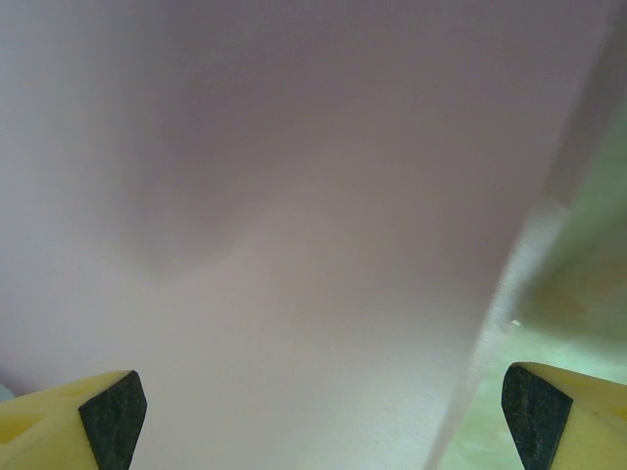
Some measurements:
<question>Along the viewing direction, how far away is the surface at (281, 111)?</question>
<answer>Depth: 10.3 centimetres.</answer>
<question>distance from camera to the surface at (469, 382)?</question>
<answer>The surface at (469, 382) sits about 11.5 centimetres away.</answer>
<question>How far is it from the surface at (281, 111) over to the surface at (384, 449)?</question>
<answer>That's roughly 13.4 centimetres.</answer>
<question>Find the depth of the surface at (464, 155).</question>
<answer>Depth: 8.6 centimetres.</answer>
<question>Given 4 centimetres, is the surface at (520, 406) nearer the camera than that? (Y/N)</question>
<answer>N</answer>
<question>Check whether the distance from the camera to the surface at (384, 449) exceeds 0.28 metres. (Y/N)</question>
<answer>N</answer>
